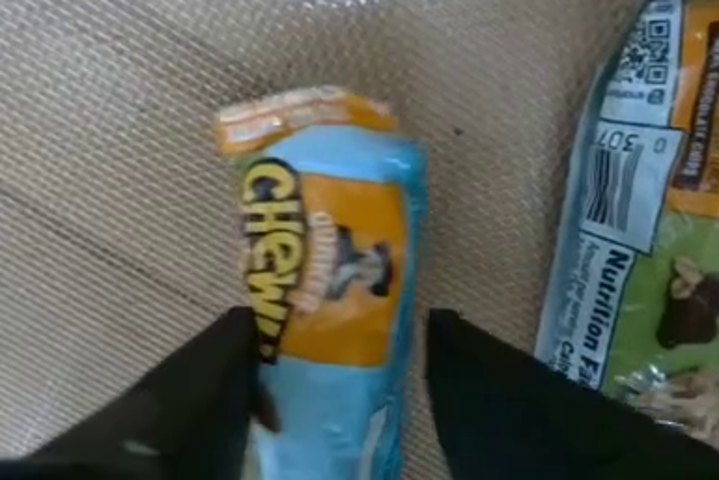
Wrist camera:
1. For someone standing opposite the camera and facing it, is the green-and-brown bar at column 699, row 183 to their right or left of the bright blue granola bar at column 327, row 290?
left
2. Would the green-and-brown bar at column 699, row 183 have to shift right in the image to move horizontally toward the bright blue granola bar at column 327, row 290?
no
